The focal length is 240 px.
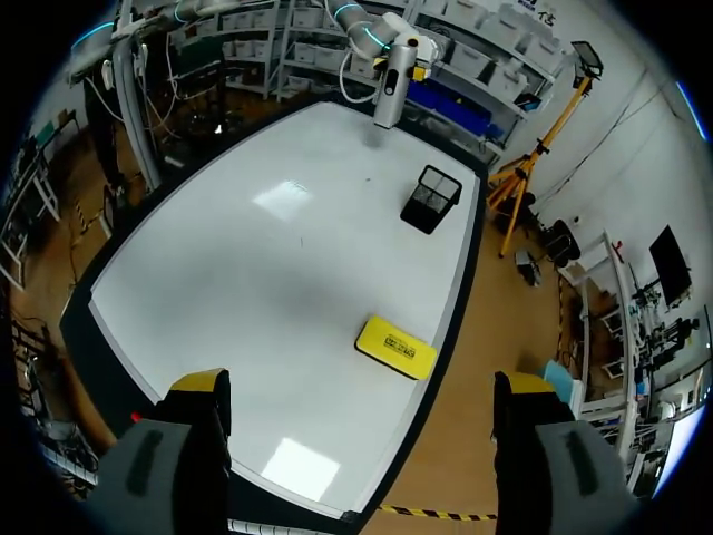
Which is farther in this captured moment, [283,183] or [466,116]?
[466,116]

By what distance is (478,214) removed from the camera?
0.53m

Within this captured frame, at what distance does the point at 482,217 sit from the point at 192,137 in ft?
5.36

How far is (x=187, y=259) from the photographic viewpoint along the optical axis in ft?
0.99

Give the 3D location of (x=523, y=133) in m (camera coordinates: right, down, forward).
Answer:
(1.524, -1.328, 1.543)

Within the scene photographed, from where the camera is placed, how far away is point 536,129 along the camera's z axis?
4.730 ft

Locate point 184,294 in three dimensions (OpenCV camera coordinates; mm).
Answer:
(-267, 33, 277)

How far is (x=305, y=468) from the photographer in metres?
0.21

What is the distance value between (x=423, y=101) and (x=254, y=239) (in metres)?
1.85

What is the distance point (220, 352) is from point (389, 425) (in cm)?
24.7

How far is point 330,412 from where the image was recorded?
26.0 cm

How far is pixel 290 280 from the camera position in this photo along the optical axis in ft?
1.09

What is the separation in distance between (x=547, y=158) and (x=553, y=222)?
0.80 m

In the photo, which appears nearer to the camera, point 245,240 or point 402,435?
point 402,435

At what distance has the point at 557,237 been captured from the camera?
48.40 inches

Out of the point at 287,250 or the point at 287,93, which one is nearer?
the point at 287,250

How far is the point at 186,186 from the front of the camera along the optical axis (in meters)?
0.36
